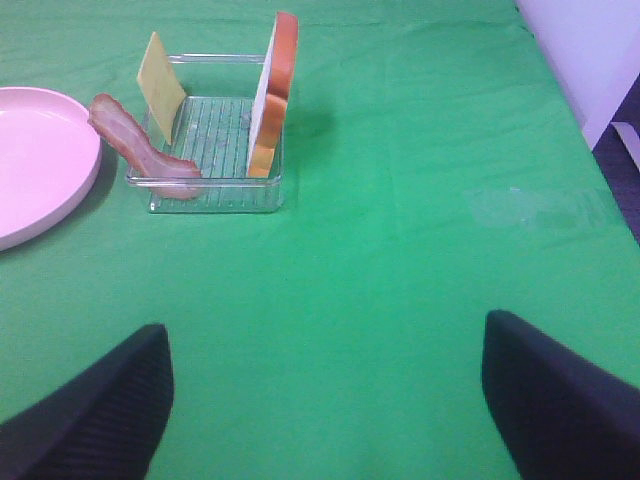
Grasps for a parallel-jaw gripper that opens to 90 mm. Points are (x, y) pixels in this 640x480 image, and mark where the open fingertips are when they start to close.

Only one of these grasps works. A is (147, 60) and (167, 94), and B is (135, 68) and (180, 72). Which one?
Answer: B

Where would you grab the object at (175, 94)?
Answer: [[142, 108], [171, 54]]

